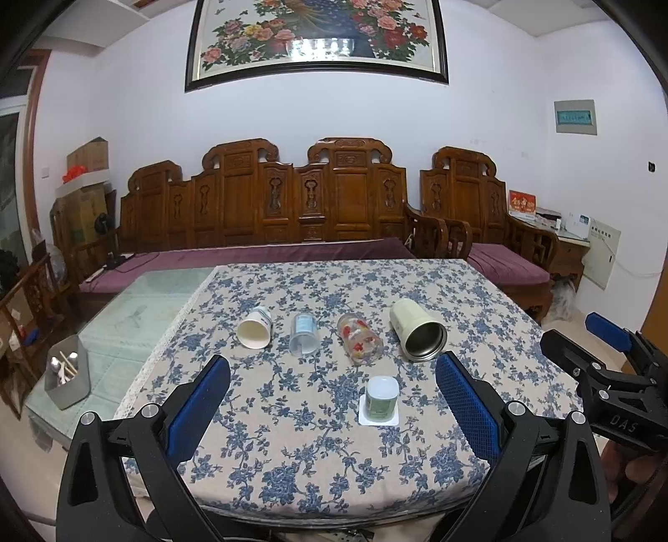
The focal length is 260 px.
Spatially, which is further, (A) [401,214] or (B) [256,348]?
(A) [401,214]

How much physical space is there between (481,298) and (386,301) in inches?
11.96

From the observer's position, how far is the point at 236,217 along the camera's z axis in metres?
1.515

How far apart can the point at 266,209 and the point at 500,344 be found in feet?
4.698

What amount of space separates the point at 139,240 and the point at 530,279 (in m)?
2.550

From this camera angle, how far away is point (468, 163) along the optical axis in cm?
145.3

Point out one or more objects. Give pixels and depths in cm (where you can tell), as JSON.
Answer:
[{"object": "clear plastic cup", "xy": [304, 334]}, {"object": "white square coaster", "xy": [364, 420], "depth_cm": 35.5}, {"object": "table", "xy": [292, 459], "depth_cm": 29.3}, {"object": "white paper cup", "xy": [255, 332], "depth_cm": 50.2}, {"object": "cream metal tumbler", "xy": [418, 334]}]

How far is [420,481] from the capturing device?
25.1 cm

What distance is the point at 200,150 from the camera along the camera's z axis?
4.606 feet

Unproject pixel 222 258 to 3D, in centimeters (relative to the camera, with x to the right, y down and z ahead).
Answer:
(-62.0, -14.0, 132.8)

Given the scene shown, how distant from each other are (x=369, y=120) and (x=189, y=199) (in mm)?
1295

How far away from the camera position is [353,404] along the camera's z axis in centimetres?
38.7

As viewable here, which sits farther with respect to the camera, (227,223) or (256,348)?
(227,223)

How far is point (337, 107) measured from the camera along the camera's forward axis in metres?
1.350

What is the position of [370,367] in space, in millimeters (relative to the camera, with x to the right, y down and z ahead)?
(69, 159, 464)

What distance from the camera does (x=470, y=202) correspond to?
1530 mm

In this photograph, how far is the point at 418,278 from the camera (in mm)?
812

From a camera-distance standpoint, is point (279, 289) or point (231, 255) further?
point (231, 255)
